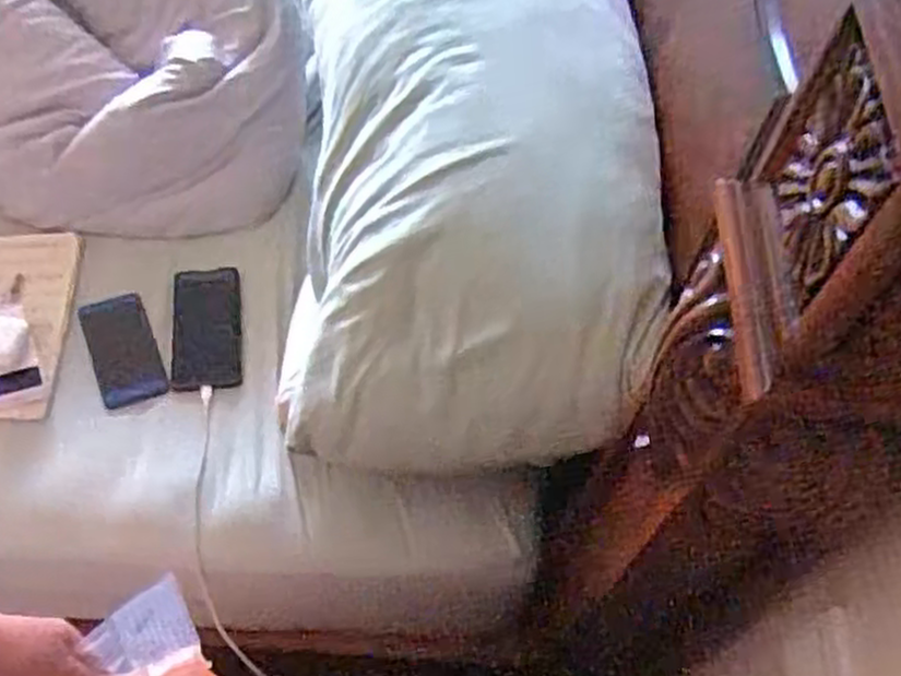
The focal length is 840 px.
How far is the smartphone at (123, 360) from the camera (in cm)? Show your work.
Edges: (107, 298), (139, 405)
True size across the view ≈ 12.3 cm
Size in pixels = √((139 − 107)² + (405 − 298)²) = 112 px
Depth = focal length × true size / size in pixels = 840 × 12.3 / 112 = 92.2 cm
